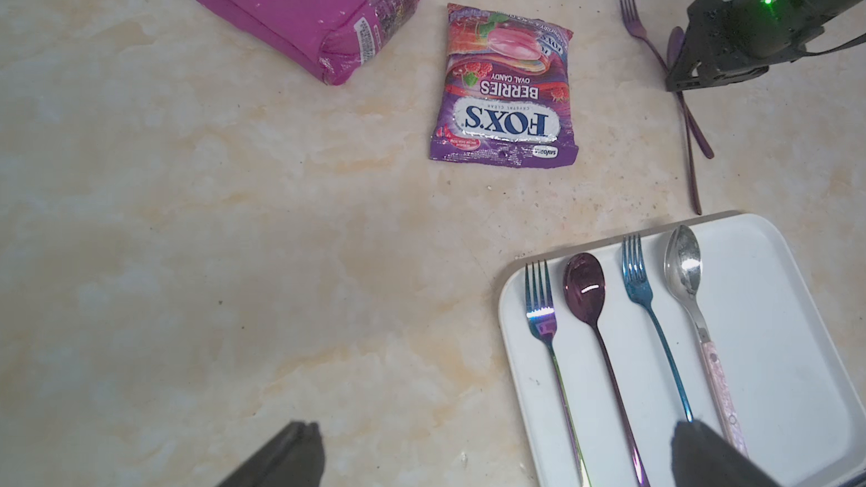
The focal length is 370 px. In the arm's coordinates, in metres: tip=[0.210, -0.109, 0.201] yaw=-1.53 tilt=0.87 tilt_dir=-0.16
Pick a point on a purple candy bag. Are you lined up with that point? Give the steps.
Purple candy bag: at (507, 110)
Going straight down, the gripper lands at: (420, 390)
Gap right in the picture ≈ 0.063 m
Gap up in the picture ≈ 0.208 m
Picture right, in the arm's axes = (cos(yaw), sin(yaw)) = (cos(-1.53), sin(-1.53)) = (0.041, -0.999)
Picture up, in the arm's axes = (-sin(yaw), cos(yaw)) = (0.999, 0.041)
Move = gap right × picture right + gap up × picture up = 0.063 × (0.041, -0.999) + 0.208 × (0.999, 0.041) = (0.210, -0.054) m
Goal = tip + move = (0.210, -0.109) + (0.210, -0.054) = (0.420, -0.163) m
Length of the move = √(0.210² + (-0.054)²) = 0.217 m
Lined up (within 0.02 m)? 0.217 ≥ 0.02, so no
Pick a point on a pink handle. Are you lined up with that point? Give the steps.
Pink handle: at (711, 360)
Going straight down, the gripper lands at: (420, 390)
Gap right in the picture ≈ 0.240 m
Gap up in the picture ≈ 0.017 m
Picture right, in the arm's axes = (cos(yaw), sin(yaw)) = (cos(-1.53), sin(-1.53)) = (0.041, -0.999)
Picture up, in the arm's axes = (-sin(yaw), cos(yaw)) = (0.999, 0.041)
Move = gap right × picture right + gap up × picture up = 0.240 × (0.041, -0.999) + 0.017 × (0.999, 0.041) = (0.027, -0.239) m
Goal = tip + move = (0.210, -0.109) + (0.027, -0.239) = (0.237, -0.348) m
Length of the move = √(0.027² + (-0.239)²) = 0.241 m
Lined up (within 0.02 m)? 0.241 ≥ 0.02, so no
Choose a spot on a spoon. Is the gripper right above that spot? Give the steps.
Spoon: at (585, 279)
Going straight down, the gripper lands at: (420, 390)
Gap right in the picture ≈ 0.124 m
Gap up in the picture ≈ 0.074 m
Picture right, in the arm's axes = (cos(yaw), sin(yaw)) = (cos(-1.53), sin(-1.53)) = (0.041, -0.999)
Picture up, in the arm's axes = (-sin(yaw), cos(yaw)) = (0.999, 0.041)
Move = gap right × picture right + gap up × picture up = 0.124 × (0.041, -0.999) + 0.074 × (0.999, 0.041) = (0.079, -0.121) m
Goal = tip + move = (0.210, -0.109) + (0.079, -0.121) = (0.289, -0.230) m
Length of the move = √(0.079² + (-0.121)²) = 0.145 m
Lined up (within 0.02 m)? 0.145 ≥ 0.02, so no
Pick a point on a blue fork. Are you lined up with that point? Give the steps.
Blue fork: at (633, 265)
Going straight down, the gripper lands at: (420, 390)
Gap right in the picture ≈ 0.180 m
Gap up in the picture ≈ 0.091 m
Picture right, in the arm's axes = (cos(yaw), sin(yaw)) = (cos(-1.53), sin(-1.53)) = (0.041, -0.999)
Picture up, in the arm's axes = (-sin(yaw), cos(yaw)) = (0.999, 0.041)
Move = gap right × picture right + gap up × picture up = 0.180 × (0.041, -0.999) + 0.091 × (0.999, 0.041) = (0.098, -0.176) m
Goal = tip + move = (0.210, -0.109) + (0.098, -0.176) = (0.308, -0.285) m
Length of the move = √(0.098² + (-0.176)²) = 0.201 m
Lined up (within 0.02 m)? 0.201 ≥ 0.02, so no
